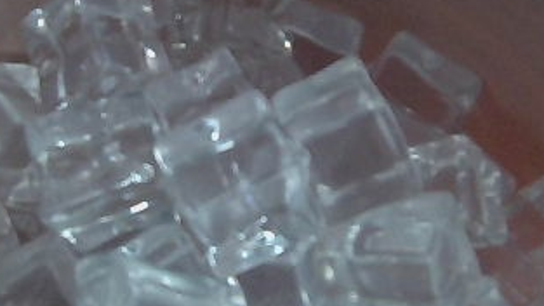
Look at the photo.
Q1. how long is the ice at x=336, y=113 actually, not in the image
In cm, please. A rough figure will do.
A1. 3

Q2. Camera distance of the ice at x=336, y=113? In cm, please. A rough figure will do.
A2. 15

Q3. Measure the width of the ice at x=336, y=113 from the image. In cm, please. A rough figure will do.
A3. 2

